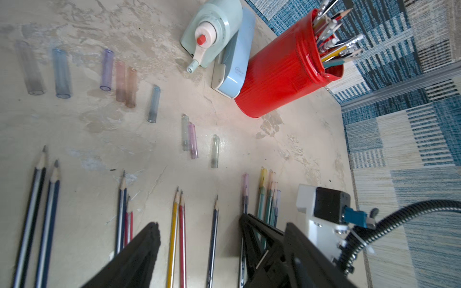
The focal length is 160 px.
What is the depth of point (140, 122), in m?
0.203
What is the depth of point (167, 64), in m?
0.246
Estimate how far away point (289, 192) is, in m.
0.359
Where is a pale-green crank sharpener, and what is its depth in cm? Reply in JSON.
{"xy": [216, 27], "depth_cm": 21.2}
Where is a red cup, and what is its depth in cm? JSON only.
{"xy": [281, 82], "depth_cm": 24.8}
